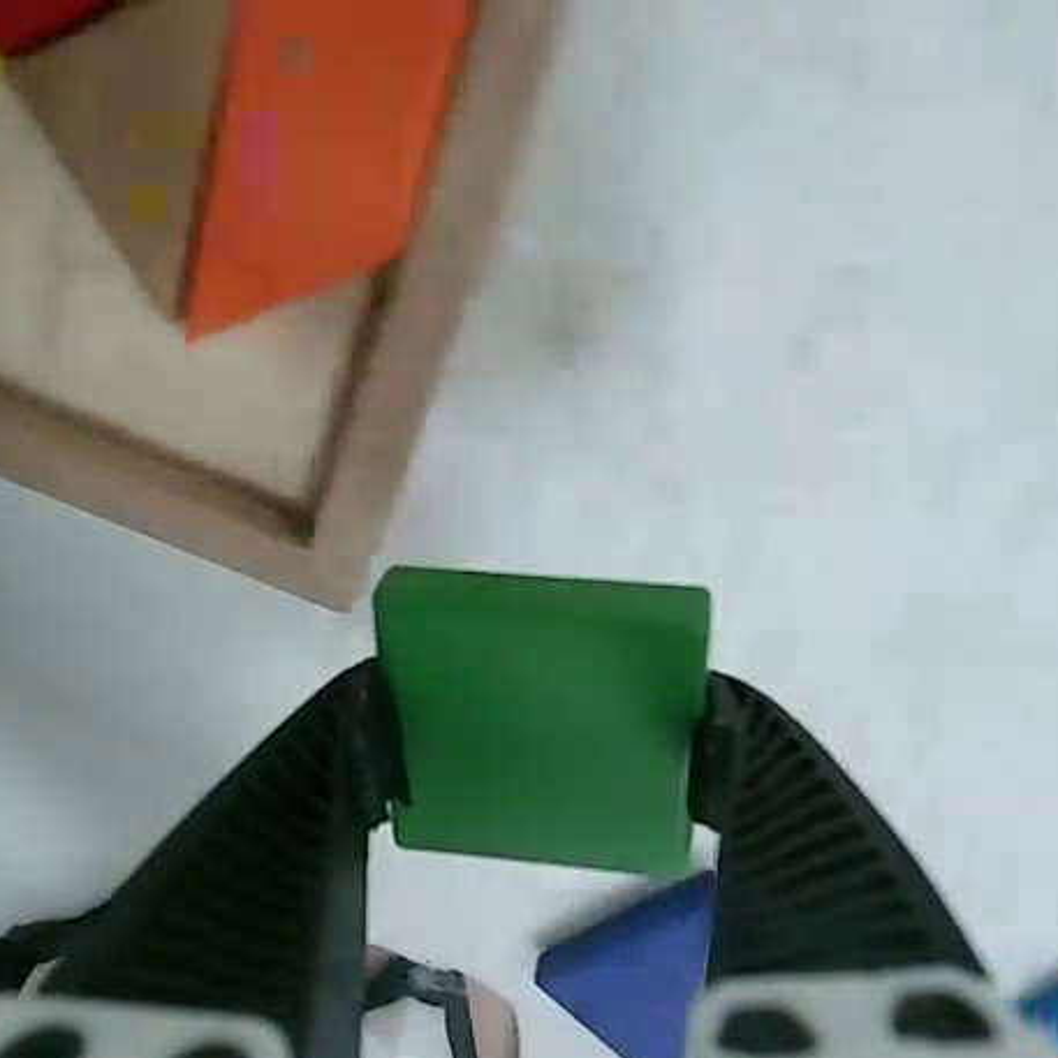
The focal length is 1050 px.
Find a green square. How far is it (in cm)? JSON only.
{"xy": [538, 725], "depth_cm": 12.4}
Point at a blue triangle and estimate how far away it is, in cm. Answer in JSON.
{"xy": [644, 982], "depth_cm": 22.5}
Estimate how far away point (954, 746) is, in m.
0.192
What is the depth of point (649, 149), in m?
0.141
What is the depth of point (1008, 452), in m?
0.161
